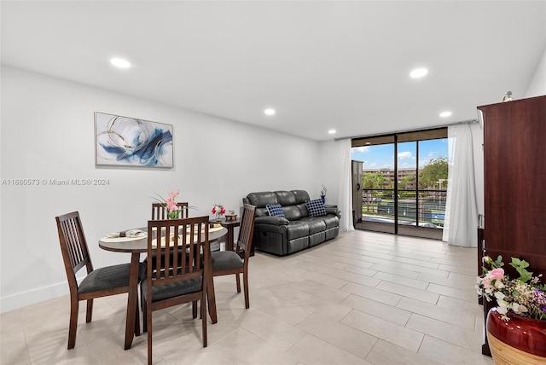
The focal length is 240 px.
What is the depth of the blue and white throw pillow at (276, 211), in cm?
493.4
